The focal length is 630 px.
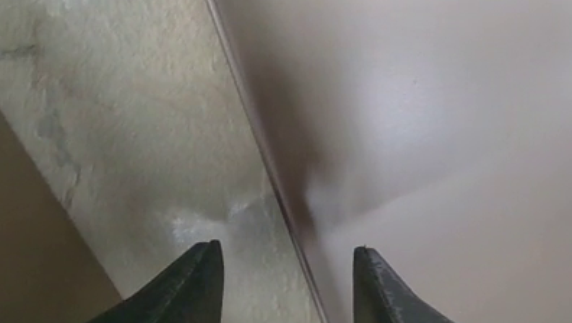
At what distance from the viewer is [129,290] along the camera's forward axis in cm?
17.0

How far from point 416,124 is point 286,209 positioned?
0.04 m

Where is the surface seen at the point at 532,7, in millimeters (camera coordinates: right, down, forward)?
(58, -36, 142)

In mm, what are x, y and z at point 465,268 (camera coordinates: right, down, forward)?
(51, 30, 174)

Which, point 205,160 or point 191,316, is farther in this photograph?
point 205,160

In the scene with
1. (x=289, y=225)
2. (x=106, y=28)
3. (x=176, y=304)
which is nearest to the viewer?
(x=176, y=304)

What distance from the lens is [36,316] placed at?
0.13 m

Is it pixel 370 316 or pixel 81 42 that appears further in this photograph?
pixel 81 42

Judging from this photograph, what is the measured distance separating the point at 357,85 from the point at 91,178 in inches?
2.70

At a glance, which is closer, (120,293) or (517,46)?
(517,46)

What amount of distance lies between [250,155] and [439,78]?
50mm

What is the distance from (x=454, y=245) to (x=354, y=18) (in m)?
0.07

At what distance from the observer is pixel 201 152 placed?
153mm

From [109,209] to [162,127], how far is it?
0.03m

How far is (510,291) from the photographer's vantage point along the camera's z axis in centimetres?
17.9

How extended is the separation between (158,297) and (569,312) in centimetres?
13.4

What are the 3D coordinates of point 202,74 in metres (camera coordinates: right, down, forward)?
(-0.019, -0.020, 0.145)

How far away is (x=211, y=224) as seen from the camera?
0.16 metres

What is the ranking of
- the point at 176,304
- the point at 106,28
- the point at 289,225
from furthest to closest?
the point at 289,225
the point at 106,28
the point at 176,304

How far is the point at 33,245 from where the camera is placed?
0.14m

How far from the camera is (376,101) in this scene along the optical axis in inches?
5.93

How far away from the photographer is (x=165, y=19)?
0.457 feet

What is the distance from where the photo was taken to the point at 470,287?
0.581 feet
